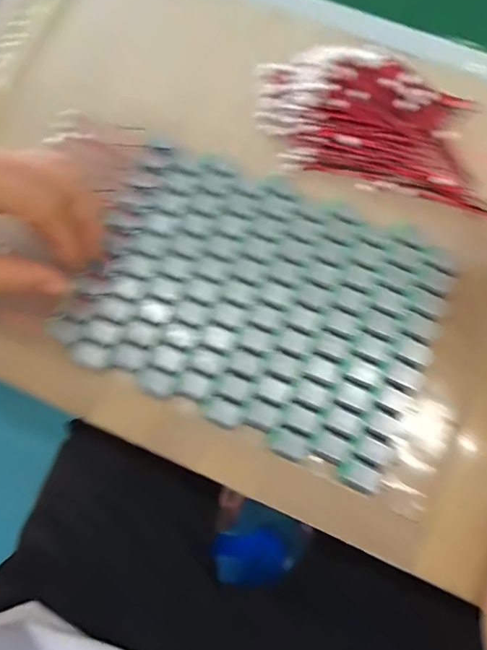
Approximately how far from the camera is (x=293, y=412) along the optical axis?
33.3cm

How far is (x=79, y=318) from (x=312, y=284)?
0.597 feet

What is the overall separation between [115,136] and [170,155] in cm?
5.0

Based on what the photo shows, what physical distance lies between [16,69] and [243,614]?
62.0 cm

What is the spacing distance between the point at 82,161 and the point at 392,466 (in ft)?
1.113

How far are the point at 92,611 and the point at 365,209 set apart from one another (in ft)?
1.704

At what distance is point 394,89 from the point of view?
0.386m

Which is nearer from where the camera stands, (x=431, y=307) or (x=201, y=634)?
(x=431, y=307)

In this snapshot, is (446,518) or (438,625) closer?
(446,518)

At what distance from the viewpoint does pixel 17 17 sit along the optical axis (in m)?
0.446

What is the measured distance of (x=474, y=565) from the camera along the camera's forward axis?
0.309 m

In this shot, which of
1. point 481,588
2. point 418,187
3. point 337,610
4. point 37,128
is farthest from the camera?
point 337,610

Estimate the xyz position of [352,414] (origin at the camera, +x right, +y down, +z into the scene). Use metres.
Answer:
(0.079, 0.065, 0.329)

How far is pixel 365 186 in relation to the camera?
37.8cm

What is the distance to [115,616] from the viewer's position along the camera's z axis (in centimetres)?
52.4

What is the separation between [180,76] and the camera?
434 millimetres

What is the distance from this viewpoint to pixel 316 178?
1.252 ft

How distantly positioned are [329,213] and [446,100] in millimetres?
146

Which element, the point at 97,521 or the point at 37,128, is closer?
the point at 37,128

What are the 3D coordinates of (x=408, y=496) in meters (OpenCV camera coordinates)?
(0.115, 0.120, 0.317)

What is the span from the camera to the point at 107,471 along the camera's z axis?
0.537 metres

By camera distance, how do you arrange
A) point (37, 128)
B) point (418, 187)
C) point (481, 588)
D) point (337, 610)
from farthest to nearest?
1. point (337, 610)
2. point (37, 128)
3. point (418, 187)
4. point (481, 588)

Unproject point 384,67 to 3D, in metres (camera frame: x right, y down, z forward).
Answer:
(0.121, -0.222, 0.392)
